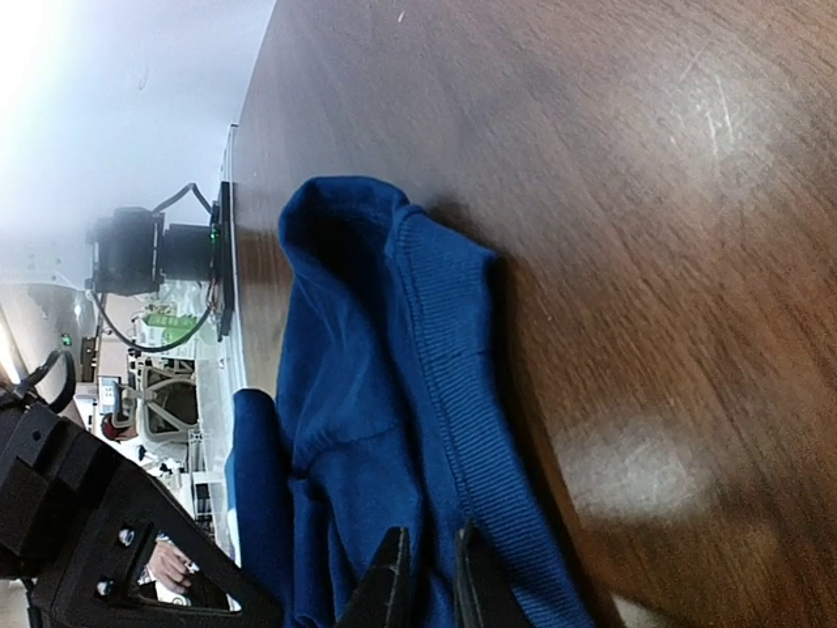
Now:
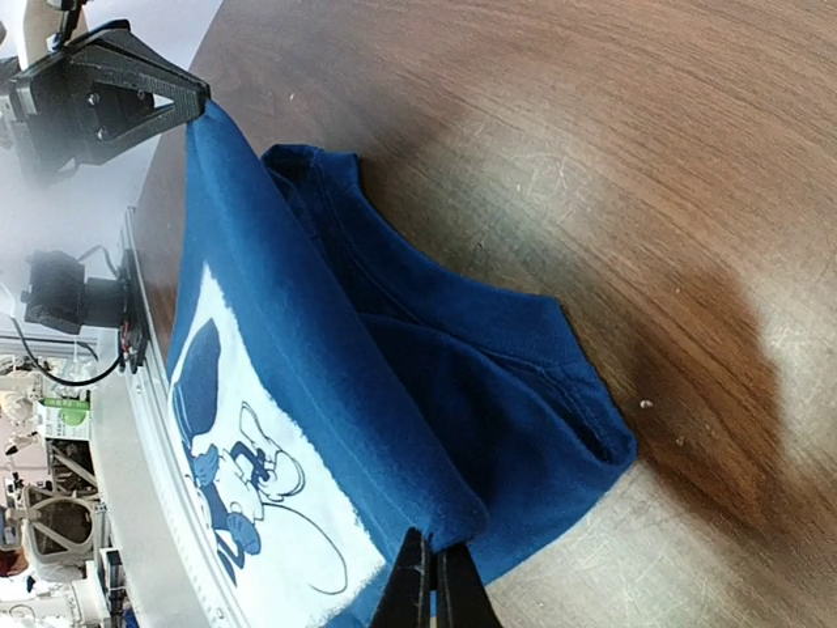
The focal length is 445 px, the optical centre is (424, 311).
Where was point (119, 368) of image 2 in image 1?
[210, 320]
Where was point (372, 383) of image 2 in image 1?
moved
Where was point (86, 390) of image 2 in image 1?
[193, 309]
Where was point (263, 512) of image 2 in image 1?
out of view
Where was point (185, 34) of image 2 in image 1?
out of view
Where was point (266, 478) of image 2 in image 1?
out of view
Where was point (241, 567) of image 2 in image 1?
out of view
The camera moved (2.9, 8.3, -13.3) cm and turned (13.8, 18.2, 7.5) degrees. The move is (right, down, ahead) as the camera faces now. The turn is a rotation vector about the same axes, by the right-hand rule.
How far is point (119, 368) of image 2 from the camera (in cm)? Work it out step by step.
Match in image 1: (210, 320)
Lens distortion: too large to triangulate
Depth by eye ≈ 52.3 cm
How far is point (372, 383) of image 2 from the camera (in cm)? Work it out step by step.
Match in image 1: it moved, so can't triangulate
Depth by eye ≈ 12.6 cm
